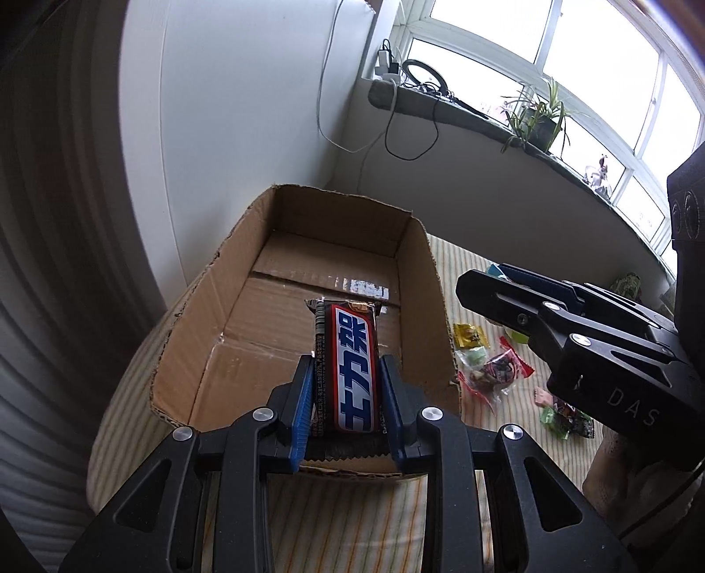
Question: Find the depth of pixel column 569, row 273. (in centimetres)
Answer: 70.6 cm

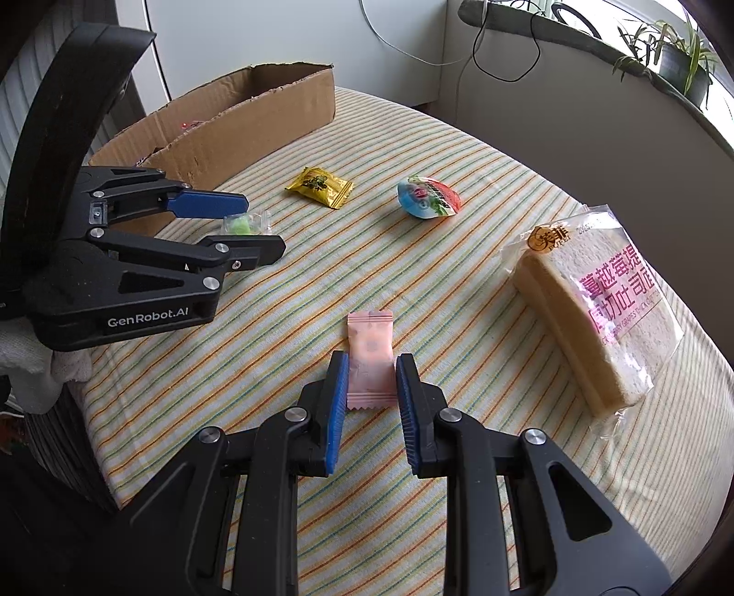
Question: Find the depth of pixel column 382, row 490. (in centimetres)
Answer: 9.4 cm

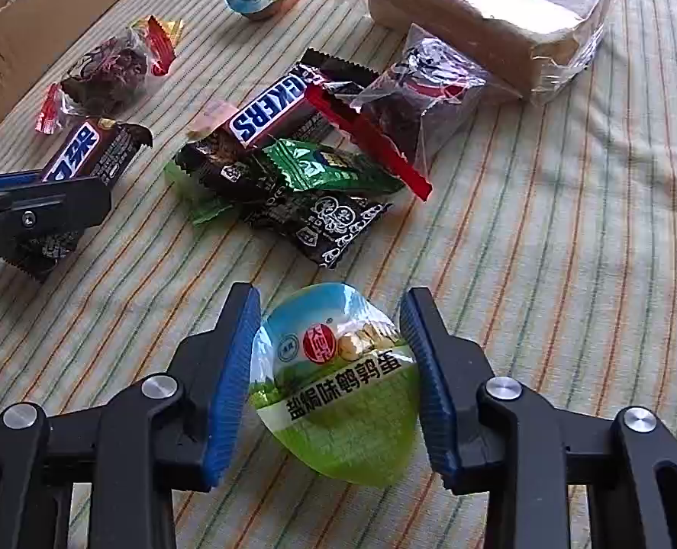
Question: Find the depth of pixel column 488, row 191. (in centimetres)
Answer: 15.3 cm

